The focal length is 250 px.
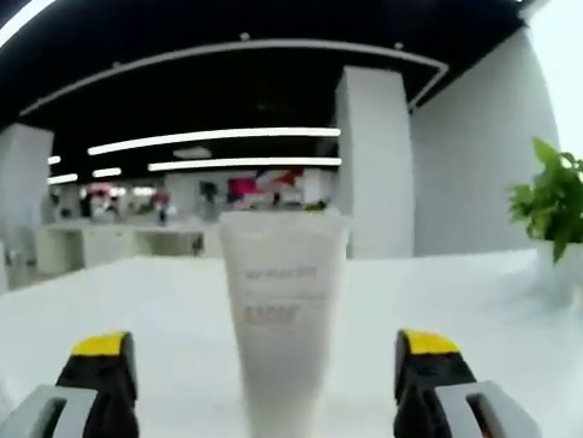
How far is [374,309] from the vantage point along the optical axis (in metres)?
0.46

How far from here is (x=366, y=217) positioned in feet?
8.55

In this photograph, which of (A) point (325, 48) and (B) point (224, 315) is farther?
(A) point (325, 48)

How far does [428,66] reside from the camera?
2.40m

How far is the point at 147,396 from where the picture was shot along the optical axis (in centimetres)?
18.5

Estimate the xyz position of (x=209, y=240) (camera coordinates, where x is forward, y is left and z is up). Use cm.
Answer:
(227.2, 75.4, -19.5)

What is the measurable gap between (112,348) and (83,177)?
19.752 feet

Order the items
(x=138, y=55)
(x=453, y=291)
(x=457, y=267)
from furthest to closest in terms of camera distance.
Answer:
(x=138, y=55)
(x=457, y=267)
(x=453, y=291)

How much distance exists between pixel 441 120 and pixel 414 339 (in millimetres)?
3676

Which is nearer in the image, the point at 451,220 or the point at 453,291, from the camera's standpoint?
the point at 453,291

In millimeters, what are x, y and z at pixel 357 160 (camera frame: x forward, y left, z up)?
(2590, -704, 613)

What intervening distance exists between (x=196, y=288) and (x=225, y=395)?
15.73 inches

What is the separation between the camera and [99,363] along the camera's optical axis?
0.06 metres

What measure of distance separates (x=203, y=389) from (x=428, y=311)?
415 millimetres

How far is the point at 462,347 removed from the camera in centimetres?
27.6

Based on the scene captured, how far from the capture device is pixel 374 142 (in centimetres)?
257.8

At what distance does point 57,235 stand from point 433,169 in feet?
17.50

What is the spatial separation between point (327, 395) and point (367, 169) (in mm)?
2589

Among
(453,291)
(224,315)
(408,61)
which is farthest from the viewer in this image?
(408,61)

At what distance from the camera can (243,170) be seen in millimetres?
5040

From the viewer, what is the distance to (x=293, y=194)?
16.466ft

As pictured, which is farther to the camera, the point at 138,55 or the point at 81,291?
the point at 138,55

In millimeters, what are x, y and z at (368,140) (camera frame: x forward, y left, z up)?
(2579, -839, 844)
